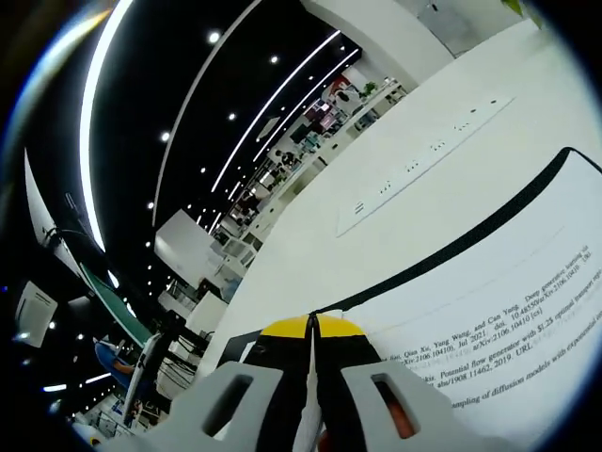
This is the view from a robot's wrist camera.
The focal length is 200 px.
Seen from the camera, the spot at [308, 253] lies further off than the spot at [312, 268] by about 53 mm.
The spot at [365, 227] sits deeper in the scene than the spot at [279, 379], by 155 mm.
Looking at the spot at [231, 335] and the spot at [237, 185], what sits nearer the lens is the spot at [231, 335].
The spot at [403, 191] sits 189 mm from the camera.
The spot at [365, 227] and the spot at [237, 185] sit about 5503 mm from each other.
